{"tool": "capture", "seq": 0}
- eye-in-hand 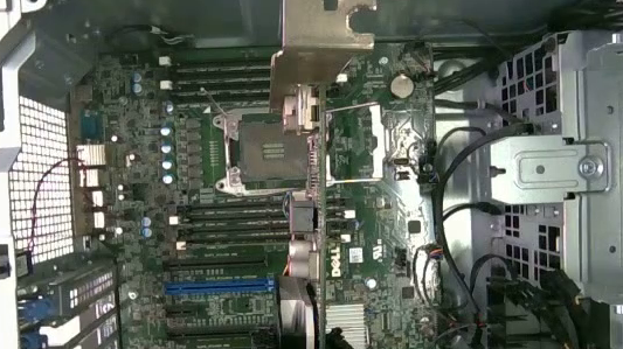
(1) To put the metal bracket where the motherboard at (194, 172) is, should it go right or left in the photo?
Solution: left
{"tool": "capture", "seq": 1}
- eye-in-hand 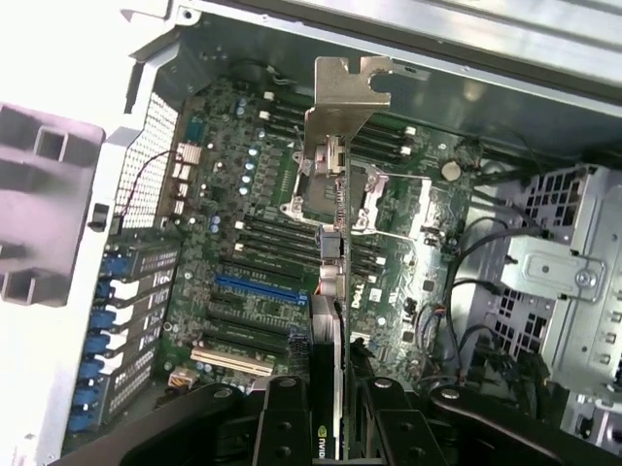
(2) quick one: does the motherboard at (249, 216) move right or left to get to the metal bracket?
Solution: right
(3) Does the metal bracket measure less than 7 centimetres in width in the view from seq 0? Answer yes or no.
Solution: yes
